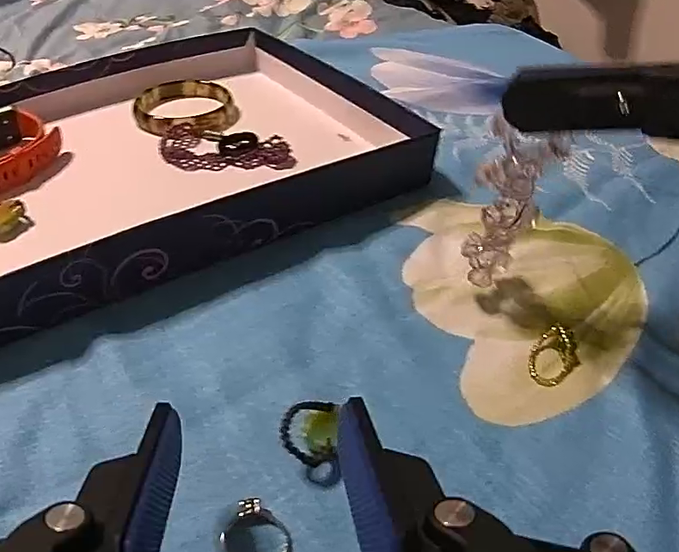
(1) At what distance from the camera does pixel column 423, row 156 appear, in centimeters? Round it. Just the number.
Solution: 26
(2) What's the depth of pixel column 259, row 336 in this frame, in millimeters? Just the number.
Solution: 187
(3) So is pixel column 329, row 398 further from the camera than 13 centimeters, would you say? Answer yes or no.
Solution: yes
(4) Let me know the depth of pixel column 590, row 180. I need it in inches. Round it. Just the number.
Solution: 12
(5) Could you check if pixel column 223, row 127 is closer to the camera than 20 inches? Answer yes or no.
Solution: yes
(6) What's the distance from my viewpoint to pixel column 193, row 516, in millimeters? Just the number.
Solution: 135
